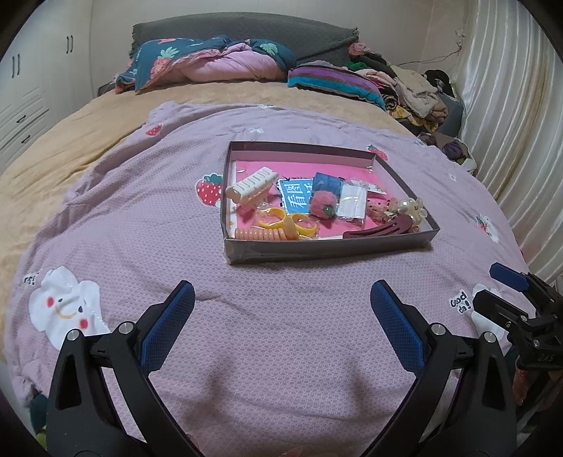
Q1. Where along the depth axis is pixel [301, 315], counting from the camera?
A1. 0.195 metres

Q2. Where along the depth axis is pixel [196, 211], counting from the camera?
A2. 0.273 metres

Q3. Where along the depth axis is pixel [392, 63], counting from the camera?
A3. 1.565 metres

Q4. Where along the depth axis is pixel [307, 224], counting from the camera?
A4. 0.280 metres

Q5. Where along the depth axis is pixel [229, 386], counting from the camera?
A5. 0.137 metres

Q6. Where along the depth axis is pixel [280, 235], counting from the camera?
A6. 0.232 metres

